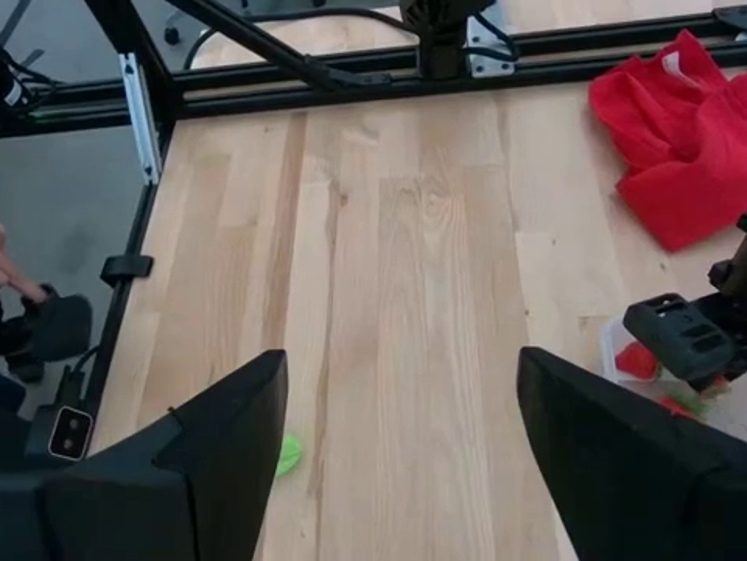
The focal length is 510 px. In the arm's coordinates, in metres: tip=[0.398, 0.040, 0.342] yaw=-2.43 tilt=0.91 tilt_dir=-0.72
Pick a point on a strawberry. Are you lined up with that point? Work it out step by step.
Strawberry: pixel (635, 360)
Going straight down, the gripper lands at: (438, 525)
Error right in the image: about 0.175 m
Error up in the image: about 0.121 m
Image right, in the arm's axes = (cos(yaw), sin(yaw)) = (cos(-2.43), sin(-2.43)) = (-0.757, -0.653)
Image up, in the arm's axes = (-sin(yaw), cos(yaw)) = (0.653, -0.757)
Move = error right * image right + error up * image up = 0.175 * (-0.757, -0.653) + 0.121 * (0.653, -0.757) = (-0.053, -0.206) m
New position = tip + move = (0.398, 0.040) + (-0.053, -0.206) = (0.345, -0.166) m
Distance to move = sqrt((-0.053)^2 + (-0.206)^2) = 0.213 m
Lined up (within 0.02 m)? 0.213 >= 0.02, so no
